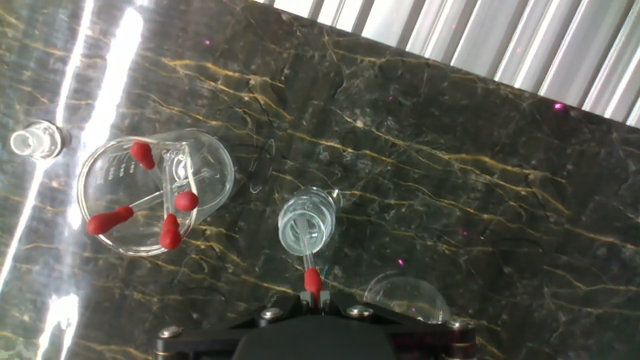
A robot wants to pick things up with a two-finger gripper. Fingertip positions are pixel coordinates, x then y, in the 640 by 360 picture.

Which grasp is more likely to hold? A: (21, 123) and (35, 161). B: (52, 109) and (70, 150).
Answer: A

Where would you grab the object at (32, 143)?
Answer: [[23, 120], [41, 161]]

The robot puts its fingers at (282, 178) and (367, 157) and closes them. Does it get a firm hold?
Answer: No

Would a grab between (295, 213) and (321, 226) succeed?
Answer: No

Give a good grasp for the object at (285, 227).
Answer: [[271, 202], [345, 237]]

